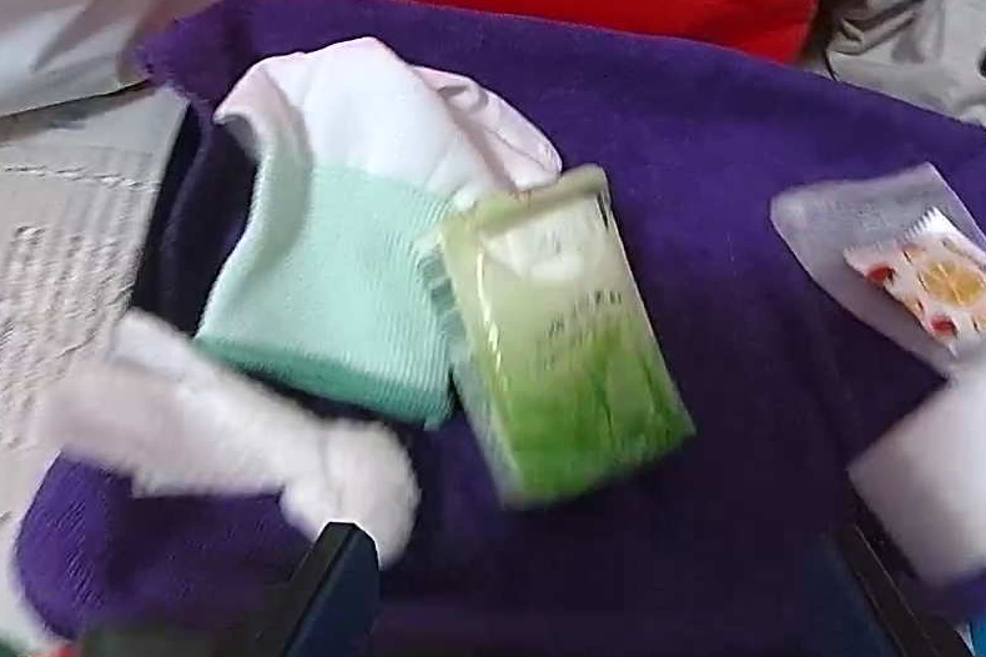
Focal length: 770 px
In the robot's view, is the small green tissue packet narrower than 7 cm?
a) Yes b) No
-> a
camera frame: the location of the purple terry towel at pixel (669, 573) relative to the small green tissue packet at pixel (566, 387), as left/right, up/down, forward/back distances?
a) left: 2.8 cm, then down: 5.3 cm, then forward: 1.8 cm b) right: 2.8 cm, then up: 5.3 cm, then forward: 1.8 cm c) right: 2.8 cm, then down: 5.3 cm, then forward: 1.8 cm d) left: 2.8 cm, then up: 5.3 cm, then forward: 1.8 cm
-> c
